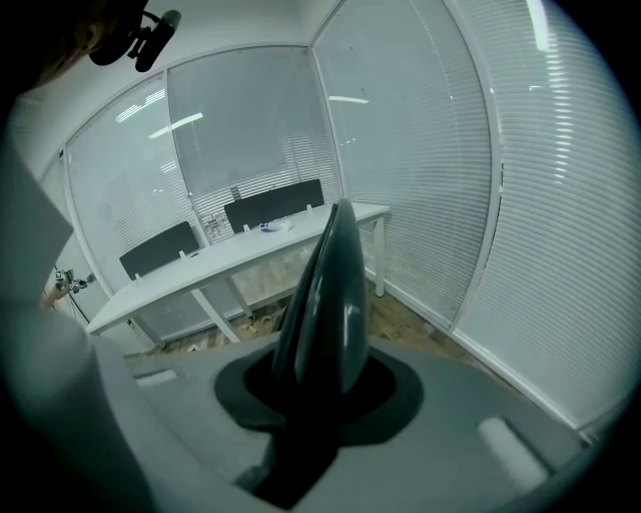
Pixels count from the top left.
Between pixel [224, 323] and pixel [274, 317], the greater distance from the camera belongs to pixel [274, 317].
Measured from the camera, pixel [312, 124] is 41.8 inches away.
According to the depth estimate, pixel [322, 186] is 50.9 inches from the camera.
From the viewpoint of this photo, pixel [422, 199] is 28.3 inches away.
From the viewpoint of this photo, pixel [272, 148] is 39.9 inches away.
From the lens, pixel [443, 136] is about 18.0 inches away.
